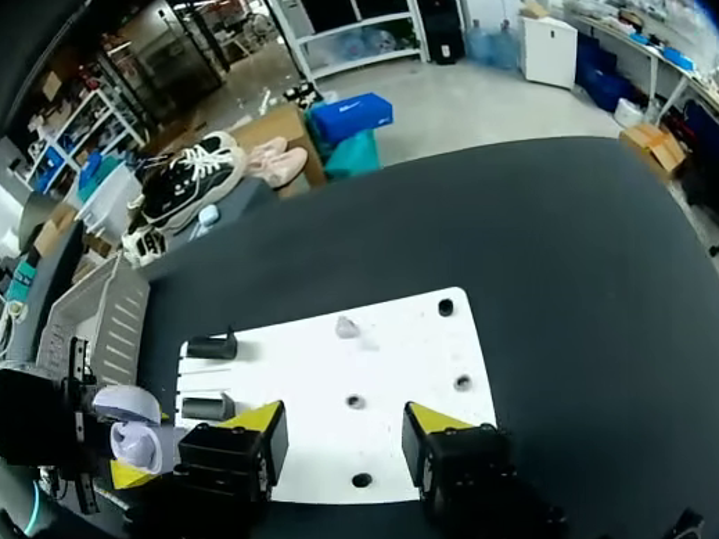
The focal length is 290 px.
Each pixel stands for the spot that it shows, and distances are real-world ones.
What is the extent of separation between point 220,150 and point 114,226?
113.8 cm

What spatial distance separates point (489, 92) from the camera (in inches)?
70.41

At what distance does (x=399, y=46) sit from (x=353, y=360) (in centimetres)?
309.5

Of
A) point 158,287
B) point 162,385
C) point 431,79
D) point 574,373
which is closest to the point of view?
point 574,373

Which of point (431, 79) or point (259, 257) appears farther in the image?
point (431, 79)

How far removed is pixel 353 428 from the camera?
194mm

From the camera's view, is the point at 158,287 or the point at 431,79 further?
the point at 431,79

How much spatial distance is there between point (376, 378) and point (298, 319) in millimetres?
97

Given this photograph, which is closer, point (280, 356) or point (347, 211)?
point (280, 356)

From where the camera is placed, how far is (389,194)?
1.064ft

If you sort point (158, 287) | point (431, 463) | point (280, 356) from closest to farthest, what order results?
1. point (431, 463)
2. point (280, 356)
3. point (158, 287)

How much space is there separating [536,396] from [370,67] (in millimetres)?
3231

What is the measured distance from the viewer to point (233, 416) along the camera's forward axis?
0.215 metres

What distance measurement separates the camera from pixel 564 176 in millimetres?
279

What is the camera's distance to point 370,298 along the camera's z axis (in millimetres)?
259

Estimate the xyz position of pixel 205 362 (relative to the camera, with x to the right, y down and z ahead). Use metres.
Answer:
(-0.158, 0.093, 0.259)

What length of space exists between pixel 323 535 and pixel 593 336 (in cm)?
27.3

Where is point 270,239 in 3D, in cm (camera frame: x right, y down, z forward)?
(-10.6, -3.8, 33.9)

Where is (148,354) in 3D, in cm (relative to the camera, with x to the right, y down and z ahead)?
(-27.8, 10.6, 30.1)

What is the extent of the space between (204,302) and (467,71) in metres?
2.793

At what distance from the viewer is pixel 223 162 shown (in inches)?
24.24

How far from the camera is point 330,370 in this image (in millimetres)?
224

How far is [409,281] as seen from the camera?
0.846 feet
